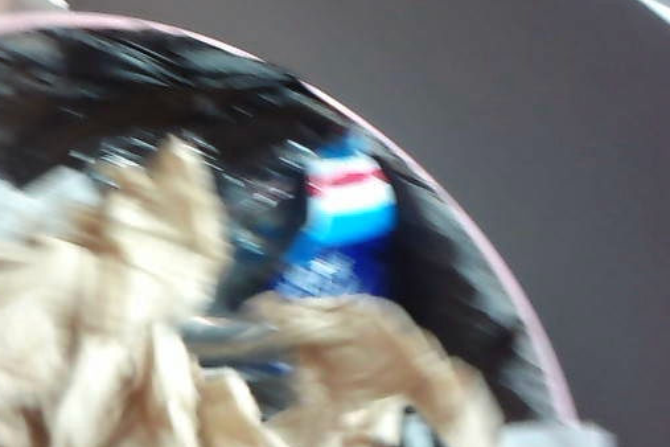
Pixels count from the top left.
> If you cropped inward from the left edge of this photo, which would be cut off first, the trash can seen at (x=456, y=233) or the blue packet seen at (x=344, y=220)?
the blue packet
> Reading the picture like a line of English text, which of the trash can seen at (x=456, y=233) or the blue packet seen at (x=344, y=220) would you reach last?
the trash can
